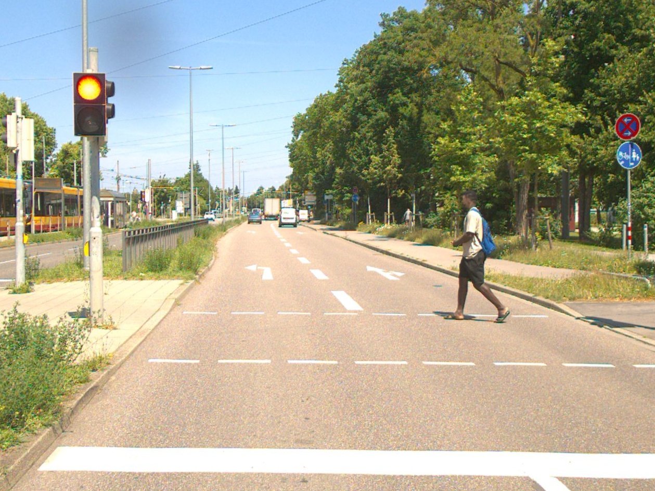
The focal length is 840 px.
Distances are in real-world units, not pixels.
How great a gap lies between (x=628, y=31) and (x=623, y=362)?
34.3m

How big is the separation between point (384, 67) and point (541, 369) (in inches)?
2138

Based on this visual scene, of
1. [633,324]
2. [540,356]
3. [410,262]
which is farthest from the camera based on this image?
[410,262]

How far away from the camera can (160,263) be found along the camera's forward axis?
1803cm

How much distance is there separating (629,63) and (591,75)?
3.28 metres

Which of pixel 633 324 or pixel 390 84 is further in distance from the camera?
pixel 390 84

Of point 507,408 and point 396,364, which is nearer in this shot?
point 507,408

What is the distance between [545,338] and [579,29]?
33.2 meters

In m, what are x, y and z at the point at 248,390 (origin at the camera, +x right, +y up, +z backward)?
(-0.68, -1.19, -7.26)

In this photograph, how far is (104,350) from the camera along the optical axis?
319 inches

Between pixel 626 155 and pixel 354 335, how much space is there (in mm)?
11827

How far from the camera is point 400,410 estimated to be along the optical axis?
262 inches

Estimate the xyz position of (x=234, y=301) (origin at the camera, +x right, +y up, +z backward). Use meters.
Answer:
(-1.57, -0.90, -14.09)

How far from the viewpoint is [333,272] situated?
21.0 meters

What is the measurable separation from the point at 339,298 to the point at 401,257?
14.0m

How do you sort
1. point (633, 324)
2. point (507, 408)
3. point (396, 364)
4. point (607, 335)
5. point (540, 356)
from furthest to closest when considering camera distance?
point (633, 324) > point (607, 335) > point (540, 356) > point (396, 364) > point (507, 408)

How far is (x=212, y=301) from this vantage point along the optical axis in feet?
45.9

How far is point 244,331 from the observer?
10589 mm

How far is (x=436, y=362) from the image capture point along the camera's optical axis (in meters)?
8.70

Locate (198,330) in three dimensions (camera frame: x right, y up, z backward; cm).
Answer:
(-165, -104, -1072)

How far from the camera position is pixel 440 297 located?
15.0m

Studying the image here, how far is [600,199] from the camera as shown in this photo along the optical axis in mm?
35210

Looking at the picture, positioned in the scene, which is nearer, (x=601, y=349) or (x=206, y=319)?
(x=601, y=349)
